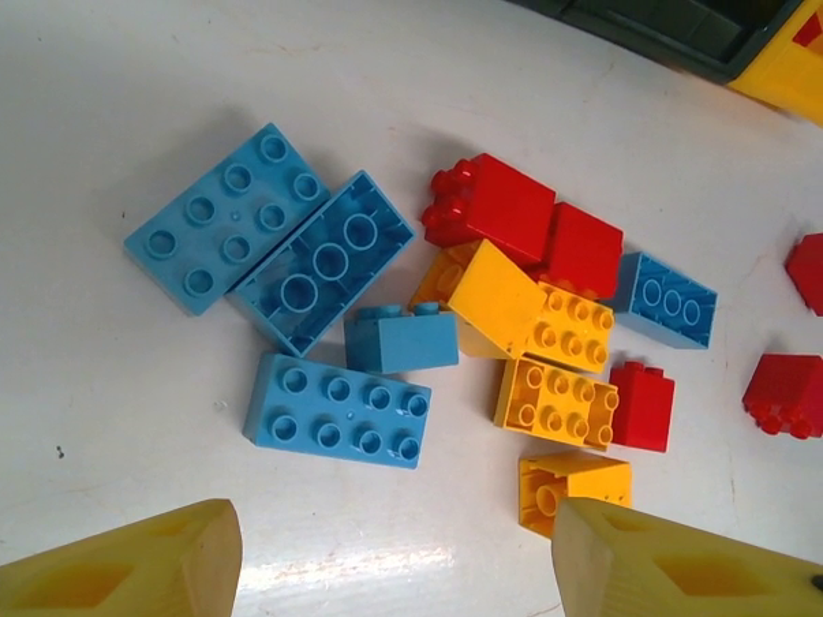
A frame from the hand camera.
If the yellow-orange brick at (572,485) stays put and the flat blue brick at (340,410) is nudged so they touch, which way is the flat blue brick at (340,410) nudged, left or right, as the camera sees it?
right
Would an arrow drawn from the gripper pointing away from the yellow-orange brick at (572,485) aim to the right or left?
left
